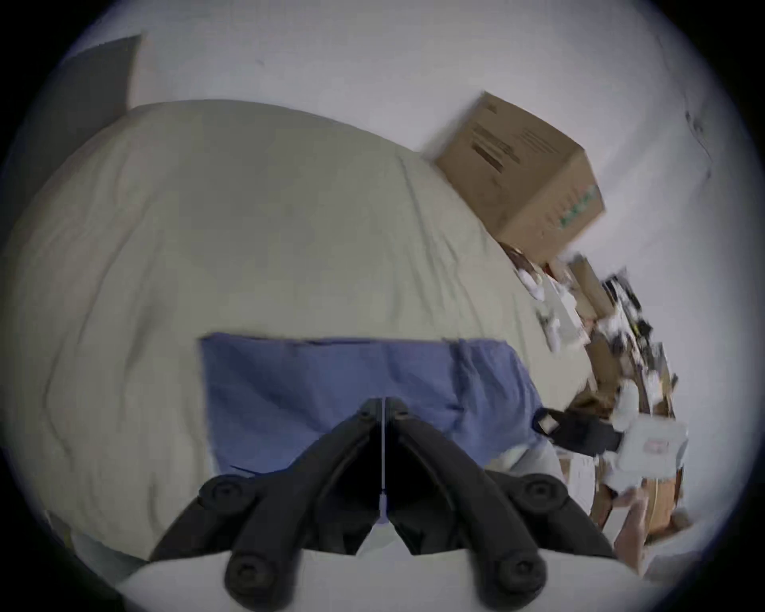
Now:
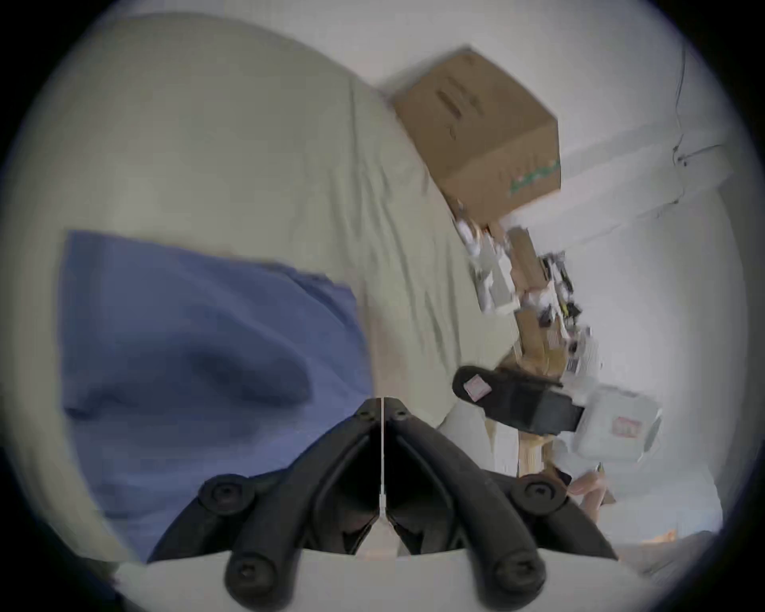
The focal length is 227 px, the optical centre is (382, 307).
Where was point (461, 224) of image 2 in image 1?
[523, 272]
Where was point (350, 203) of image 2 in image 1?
[430, 282]
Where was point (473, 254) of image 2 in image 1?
[537, 298]
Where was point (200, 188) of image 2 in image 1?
[320, 287]
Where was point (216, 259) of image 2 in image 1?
[347, 343]
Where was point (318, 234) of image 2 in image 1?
[412, 314]
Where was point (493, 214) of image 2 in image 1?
[550, 252]
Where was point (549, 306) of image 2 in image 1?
[619, 331]
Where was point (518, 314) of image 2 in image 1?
[589, 347]
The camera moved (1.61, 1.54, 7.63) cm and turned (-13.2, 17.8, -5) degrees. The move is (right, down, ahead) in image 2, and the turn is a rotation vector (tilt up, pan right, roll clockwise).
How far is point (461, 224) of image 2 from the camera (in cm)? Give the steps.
Same point in image 1: (523, 272)
Lens distortion: too large to triangulate
Estimated depth ≈ 64.9 cm
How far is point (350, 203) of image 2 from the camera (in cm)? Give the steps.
Same point in image 1: (430, 282)
Lens distortion: too large to triangulate
Estimated depth ≈ 28.6 cm
